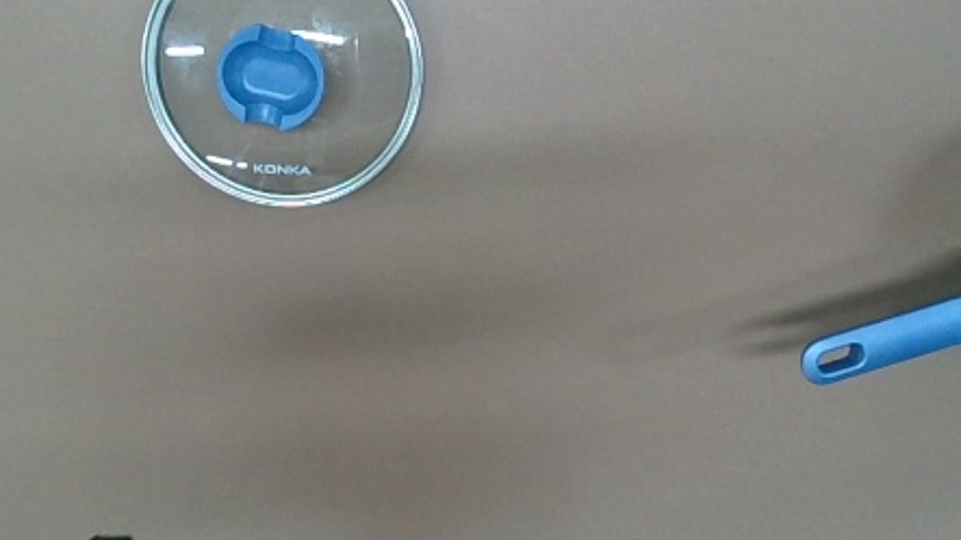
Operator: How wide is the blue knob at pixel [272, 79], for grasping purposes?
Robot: 6.2 centimeters
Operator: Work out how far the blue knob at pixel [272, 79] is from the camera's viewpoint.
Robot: 48.7 centimeters
